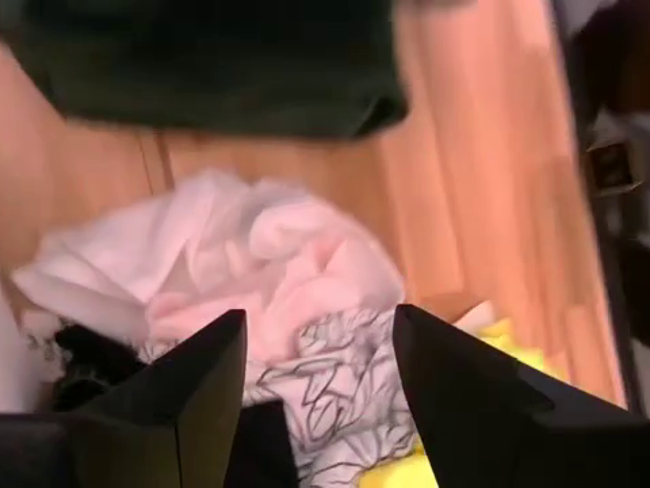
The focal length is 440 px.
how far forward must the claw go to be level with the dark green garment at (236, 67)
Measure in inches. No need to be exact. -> 9 in.
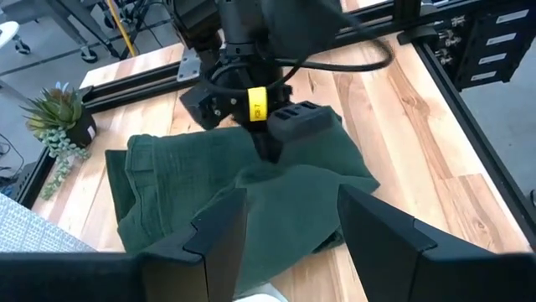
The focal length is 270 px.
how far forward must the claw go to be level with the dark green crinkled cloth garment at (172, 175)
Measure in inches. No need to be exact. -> 9 in.
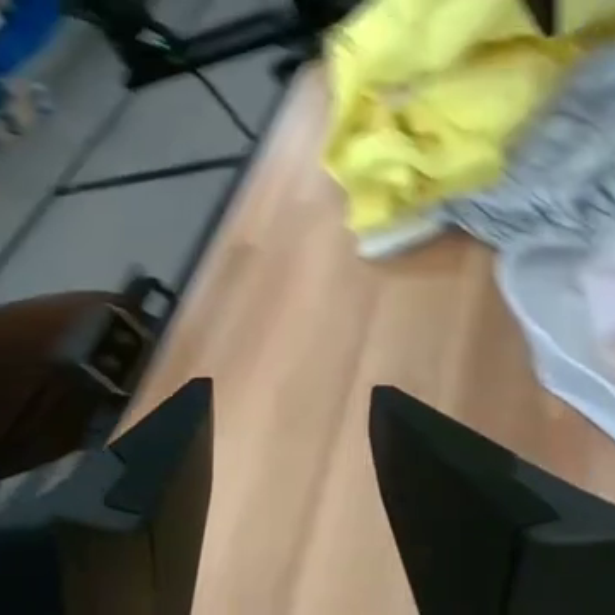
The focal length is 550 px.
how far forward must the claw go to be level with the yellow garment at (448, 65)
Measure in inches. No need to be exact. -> 9 in.
